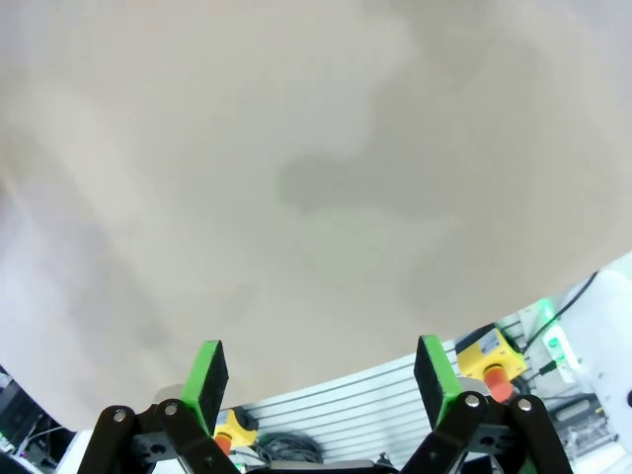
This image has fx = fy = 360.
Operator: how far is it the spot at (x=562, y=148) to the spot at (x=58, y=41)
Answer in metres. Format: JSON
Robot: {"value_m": 0.421}
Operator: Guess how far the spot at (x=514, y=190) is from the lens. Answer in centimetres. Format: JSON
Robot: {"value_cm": 23.9}
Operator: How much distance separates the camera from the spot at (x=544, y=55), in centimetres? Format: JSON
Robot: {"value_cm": 18.8}
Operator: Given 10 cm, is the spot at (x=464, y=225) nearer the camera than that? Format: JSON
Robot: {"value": false}
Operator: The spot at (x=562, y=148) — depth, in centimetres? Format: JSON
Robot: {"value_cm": 21.7}
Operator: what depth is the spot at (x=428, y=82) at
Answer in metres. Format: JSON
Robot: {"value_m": 0.213}
